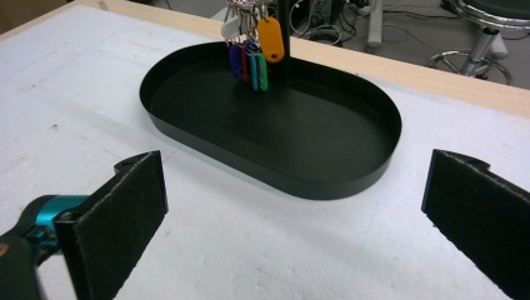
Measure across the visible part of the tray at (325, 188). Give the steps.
Actual span: about 29.5 cm
Opposite edges: (143, 81), (392, 155)
Apparent span = sqrt((392 - 143)^2 + (155 - 81)^2) = 260 px
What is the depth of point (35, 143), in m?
0.313
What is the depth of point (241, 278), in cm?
20.8
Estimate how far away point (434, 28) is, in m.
1.632
